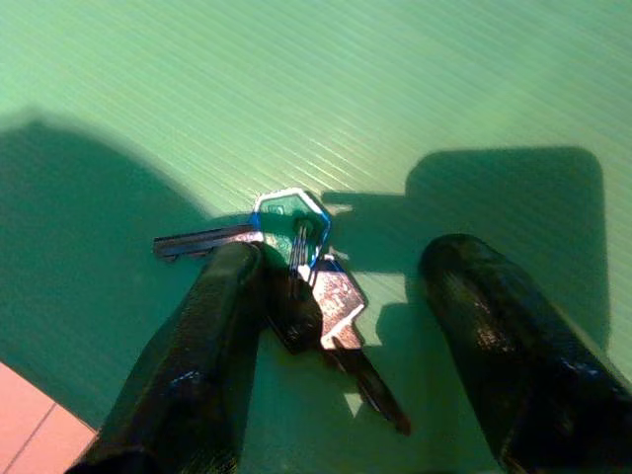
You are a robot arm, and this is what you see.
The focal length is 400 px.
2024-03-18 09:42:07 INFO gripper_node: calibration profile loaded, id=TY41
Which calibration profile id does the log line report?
The log line reports calibration profile id TY41.

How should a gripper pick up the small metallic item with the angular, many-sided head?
Pinch its angular head gently.

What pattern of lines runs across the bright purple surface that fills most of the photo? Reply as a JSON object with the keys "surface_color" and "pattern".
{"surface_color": "green, not purple", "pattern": "fine parallel diagonal lines"}

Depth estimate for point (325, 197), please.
105mm

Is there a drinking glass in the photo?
No, there is no drinking glass in view.

